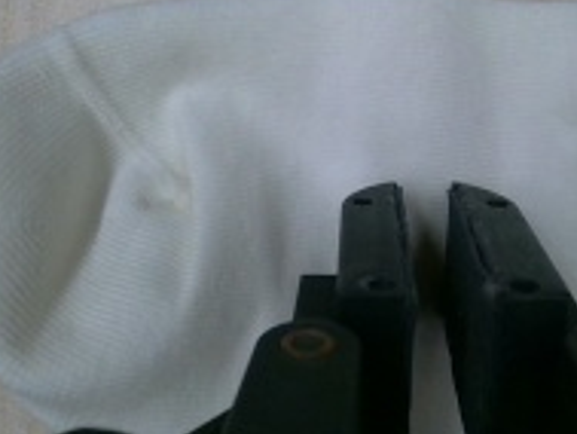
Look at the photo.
- The spot at pixel 541,267 is how far from the spot at pixel 71,349? Give it in centimetres.
- Estimated: 8.3 centimetres.
- Less than 30 centimetres from the camera: is that where the spot at pixel 270,96 is? (Y/N)
- Y.
- Report the depth value at the spot at pixel 157,313. Give it in centimetres.
- About 11.6 centimetres from the camera.
- Which is nearest the camera out of the spot at pixel 529,420 and the spot at pixel 227,157?
- The spot at pixel 529,420 is nearer.
- Find the depth of the spot at pixel 71,349. Give it in centimetres.
- Somewhere near 12.0 centimetres.
- What's the distance from my viewpoint to the spot at pixel 541,267? Give it in centimetres.
- Looks like 7.3 centimetres.
- Depth estimate for the spot at pixel 358,145, please. Give it in centimetres.
- Close to 11.5 centimetres.
